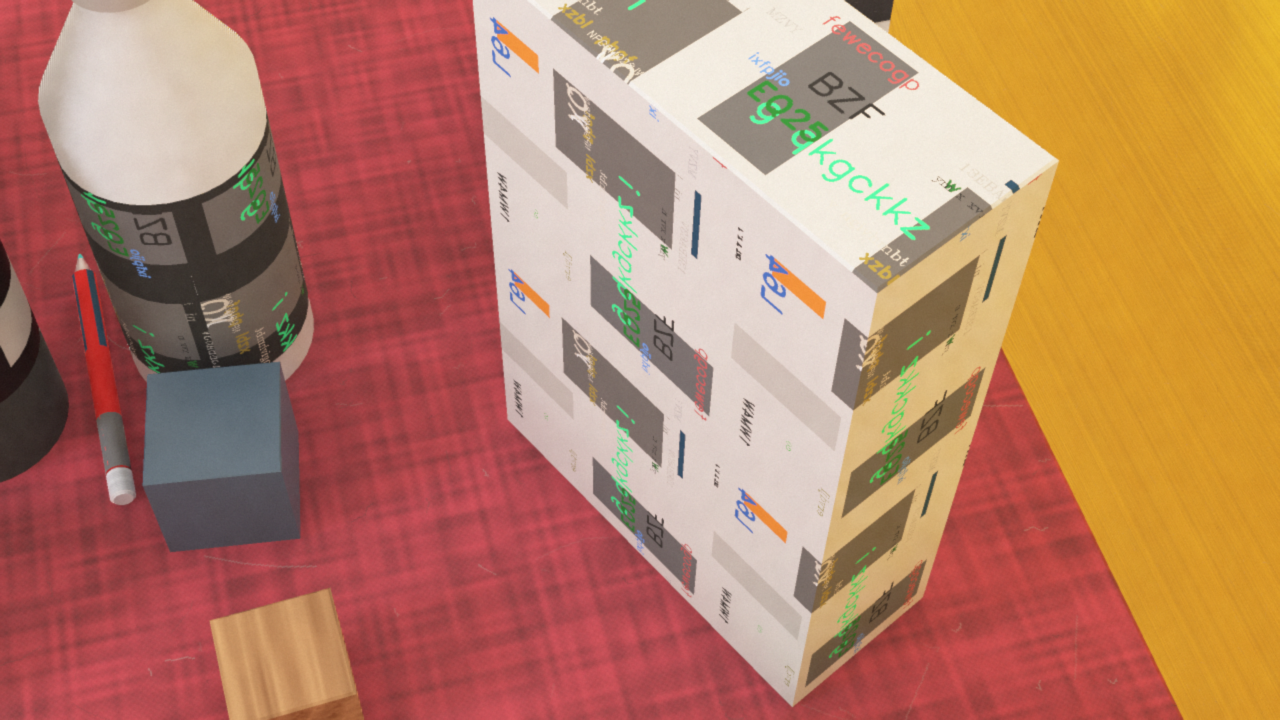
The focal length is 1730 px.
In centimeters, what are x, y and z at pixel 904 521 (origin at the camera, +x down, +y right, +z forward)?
(4.8, 7.9, 51.6)

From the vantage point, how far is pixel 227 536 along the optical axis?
59.1cm

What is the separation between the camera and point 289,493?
0.58m

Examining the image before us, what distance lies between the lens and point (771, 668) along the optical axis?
560 mm

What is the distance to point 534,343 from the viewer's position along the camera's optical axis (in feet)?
1.86

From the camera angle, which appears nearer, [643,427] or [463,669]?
[643,427]

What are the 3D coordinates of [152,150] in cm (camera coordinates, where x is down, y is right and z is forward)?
(-6.3, -14.7, 52.4)

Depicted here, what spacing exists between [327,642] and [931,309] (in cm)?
22.7

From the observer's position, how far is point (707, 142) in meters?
0.41

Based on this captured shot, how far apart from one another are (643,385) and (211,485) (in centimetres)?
15.2

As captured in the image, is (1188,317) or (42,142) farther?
(1188,317)

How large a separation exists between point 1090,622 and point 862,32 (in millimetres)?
247

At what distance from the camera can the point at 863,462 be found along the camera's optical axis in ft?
1.50

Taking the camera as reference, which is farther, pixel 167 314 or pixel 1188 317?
pixel 1188 317

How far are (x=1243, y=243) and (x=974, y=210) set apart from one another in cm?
53.2

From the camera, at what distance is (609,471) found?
577 millimetres

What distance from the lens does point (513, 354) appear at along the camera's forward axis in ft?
1.93
